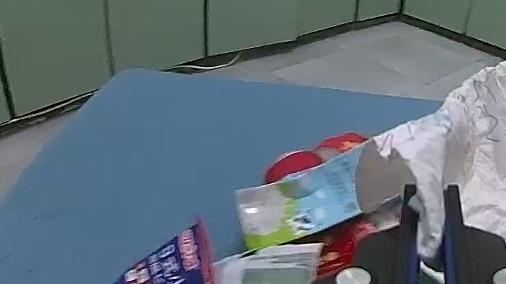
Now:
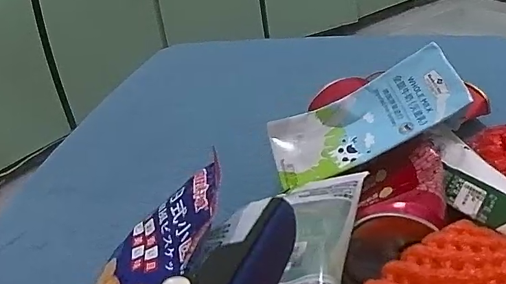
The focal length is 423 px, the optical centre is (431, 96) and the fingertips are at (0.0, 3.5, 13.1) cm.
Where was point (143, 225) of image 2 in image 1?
[136, 273]
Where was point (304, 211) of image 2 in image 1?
[275, 276]
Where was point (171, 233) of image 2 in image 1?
out of view
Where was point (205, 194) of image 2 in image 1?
[195, 254]
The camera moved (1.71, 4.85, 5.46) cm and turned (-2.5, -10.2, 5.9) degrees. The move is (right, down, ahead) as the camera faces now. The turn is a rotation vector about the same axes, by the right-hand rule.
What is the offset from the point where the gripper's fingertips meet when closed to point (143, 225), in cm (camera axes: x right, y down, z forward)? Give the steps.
Match in image 1: (136, 273)
Lens distortion: too large to triangulate
Depth by eye ≈ 17.6 cm
Right of the camera ≈ -15.1 cm
Down from the camera ≈ 6.8 cm
Offset = (right, down, depth) - fingertips = (-15.1, 6.8, 17.6) - (0.0, 3.5, 13.1) = (-15.1, 3.3, 4.5) cm
Between the fingers? no
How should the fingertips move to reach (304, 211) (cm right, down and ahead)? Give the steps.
Match in image 1: (275, 276)
Lens distortion: too large to triangulate
Depth by eye ≈ 17.6 cm
Right of the camera ≈ -5.6 cm
Down from the camera ≈ 5.1 cm
Offset = (right, down, depth) - fingertips = (-5.6, 5.1, 17.6) - (0.0, 3.5, 13.1) = (-5.6, 1.6, 4.5) cm
Between the fingers? no
